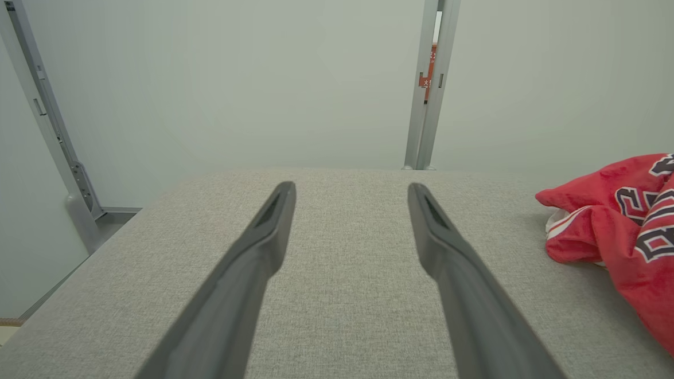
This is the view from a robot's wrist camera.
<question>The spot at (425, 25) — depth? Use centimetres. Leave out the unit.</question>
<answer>63.0</answer>
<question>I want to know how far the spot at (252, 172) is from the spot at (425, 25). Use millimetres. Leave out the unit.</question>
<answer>525</answer>
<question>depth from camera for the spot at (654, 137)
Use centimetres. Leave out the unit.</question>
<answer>75.0</answer>
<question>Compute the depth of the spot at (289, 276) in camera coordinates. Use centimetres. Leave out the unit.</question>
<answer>27.2</answer>
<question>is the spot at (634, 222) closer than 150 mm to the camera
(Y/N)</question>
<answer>N</answer>
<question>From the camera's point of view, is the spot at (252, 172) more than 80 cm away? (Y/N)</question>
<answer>N</answer>
